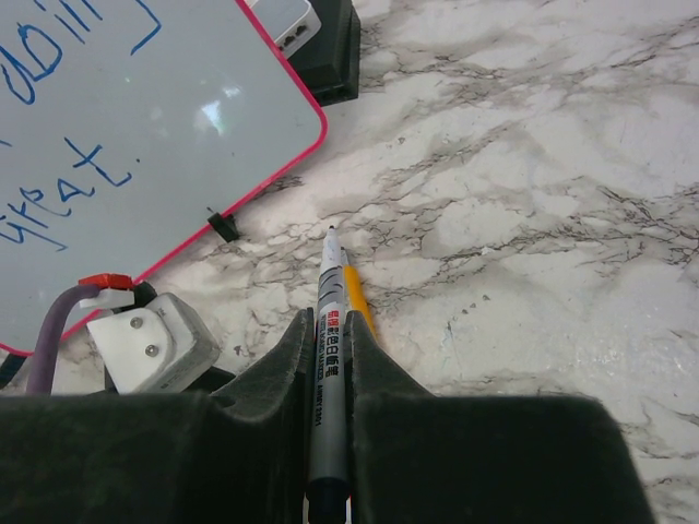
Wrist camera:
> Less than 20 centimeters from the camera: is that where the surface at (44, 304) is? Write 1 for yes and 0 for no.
0
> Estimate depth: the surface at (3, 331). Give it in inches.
17.1 inches
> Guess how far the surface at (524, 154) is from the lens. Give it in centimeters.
34.5 centimeters
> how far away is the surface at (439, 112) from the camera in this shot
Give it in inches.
15.3 inches
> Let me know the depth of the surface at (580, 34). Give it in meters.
0.359 meters
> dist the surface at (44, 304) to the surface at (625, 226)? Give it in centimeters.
52.5 centimeters
